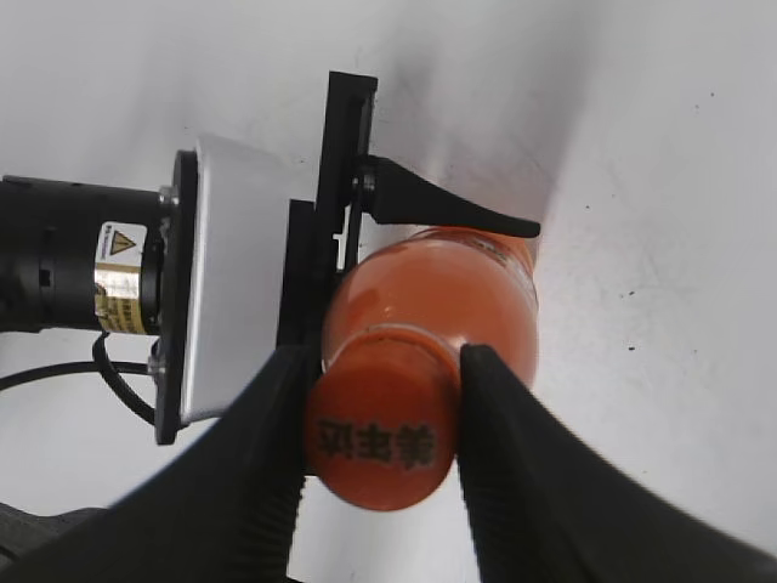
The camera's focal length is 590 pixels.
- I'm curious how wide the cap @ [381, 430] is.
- 2.7 cm.
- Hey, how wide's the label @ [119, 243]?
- 1.5 cm.
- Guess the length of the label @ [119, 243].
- 3.9 cm.
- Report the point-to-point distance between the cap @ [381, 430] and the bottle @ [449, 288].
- 5.6 cm.
